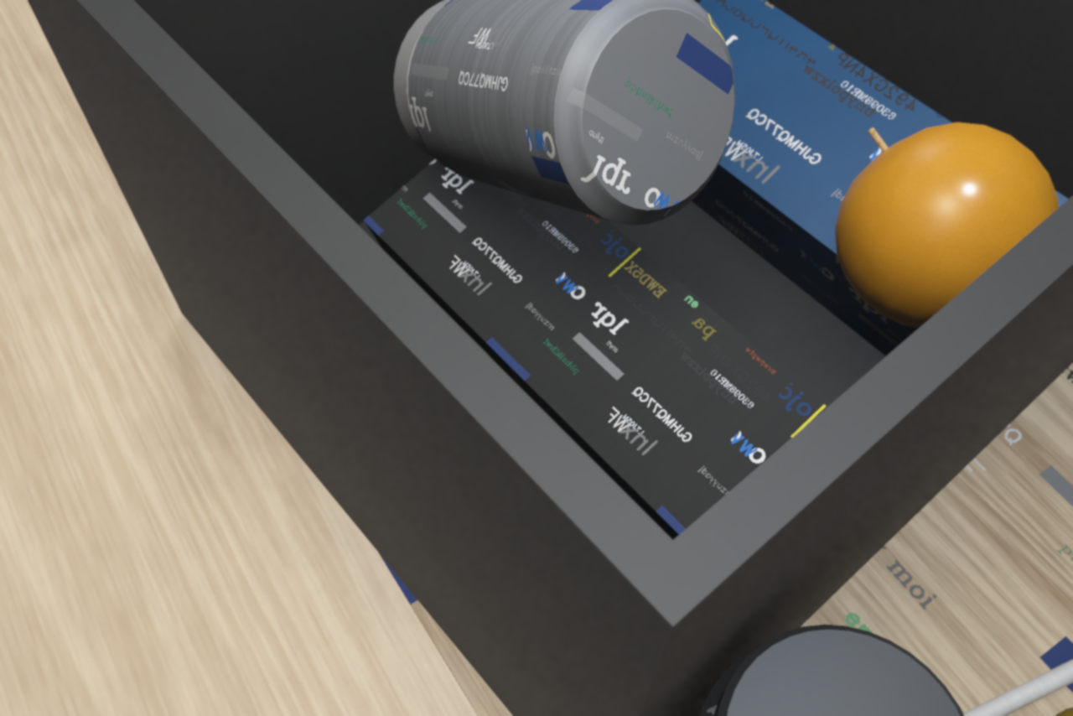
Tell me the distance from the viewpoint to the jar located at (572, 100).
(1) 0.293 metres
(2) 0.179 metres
1

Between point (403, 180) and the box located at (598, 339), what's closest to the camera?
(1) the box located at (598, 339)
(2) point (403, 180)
1

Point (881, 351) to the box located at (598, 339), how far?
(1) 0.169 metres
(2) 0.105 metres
1

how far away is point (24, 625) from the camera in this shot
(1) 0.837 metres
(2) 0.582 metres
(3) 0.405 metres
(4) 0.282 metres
3

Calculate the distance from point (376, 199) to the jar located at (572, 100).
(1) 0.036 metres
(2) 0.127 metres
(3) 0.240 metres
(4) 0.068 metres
3

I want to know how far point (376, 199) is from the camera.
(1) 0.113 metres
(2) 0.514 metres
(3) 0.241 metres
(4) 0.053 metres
2

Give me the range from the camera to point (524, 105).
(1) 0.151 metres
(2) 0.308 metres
2

